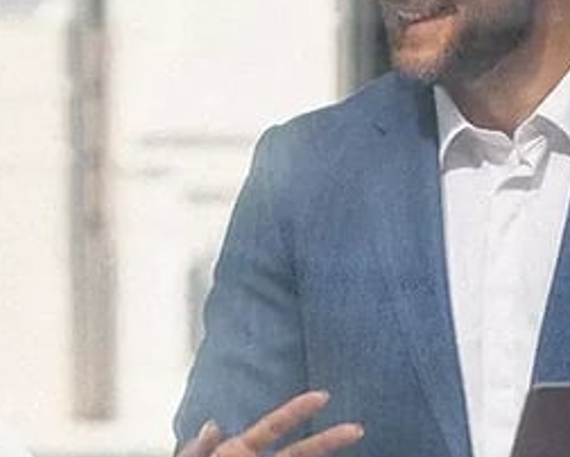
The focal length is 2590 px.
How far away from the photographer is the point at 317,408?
3229mm

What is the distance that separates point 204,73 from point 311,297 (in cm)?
31

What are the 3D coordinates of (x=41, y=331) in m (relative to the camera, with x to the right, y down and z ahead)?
(-0.29, 0.12, 3.11)

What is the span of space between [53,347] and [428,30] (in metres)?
0.61

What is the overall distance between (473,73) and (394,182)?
17 cm

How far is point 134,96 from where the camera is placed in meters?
3.13

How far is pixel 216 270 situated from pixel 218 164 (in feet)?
0.43

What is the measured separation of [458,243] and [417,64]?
0.75 ft

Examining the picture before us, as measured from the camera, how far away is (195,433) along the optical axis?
320 centimetres

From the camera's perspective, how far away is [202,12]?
3127 mm

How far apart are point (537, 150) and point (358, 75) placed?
0.25m

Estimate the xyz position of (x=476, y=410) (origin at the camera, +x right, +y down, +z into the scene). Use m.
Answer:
(0.24, 0.23, 3.25)

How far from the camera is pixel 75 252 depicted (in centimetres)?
311

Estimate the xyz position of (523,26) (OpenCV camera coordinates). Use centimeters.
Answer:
(30, -25, 324)

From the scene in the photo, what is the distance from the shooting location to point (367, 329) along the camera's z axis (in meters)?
3.23

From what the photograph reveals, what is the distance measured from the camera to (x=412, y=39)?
10.5 feet

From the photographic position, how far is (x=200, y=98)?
314cm

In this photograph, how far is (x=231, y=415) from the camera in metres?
3.21
